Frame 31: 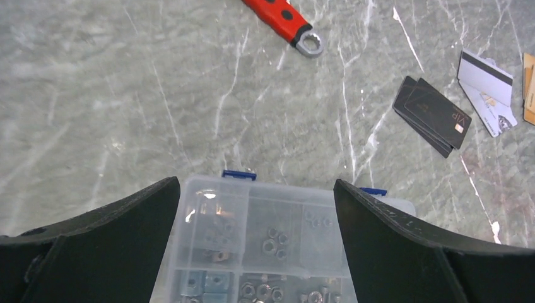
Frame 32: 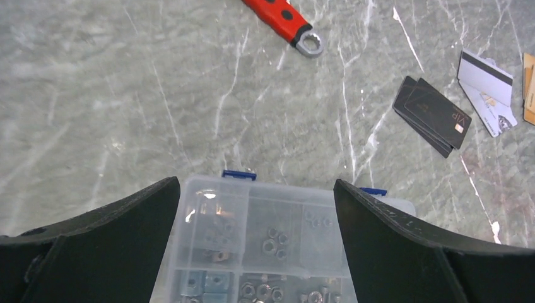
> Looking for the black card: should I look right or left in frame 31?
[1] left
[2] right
2
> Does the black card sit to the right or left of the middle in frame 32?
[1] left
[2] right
2
